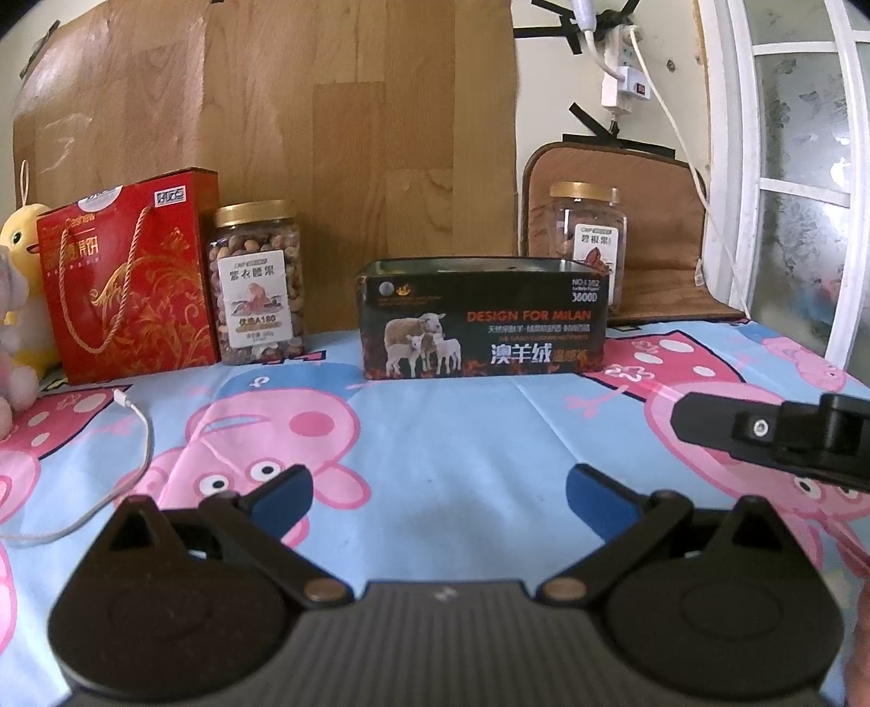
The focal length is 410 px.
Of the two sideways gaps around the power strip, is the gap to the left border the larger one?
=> yes
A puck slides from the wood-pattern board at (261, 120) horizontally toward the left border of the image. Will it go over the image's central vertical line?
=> no
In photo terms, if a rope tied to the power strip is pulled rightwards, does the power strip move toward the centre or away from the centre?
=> away from the centre
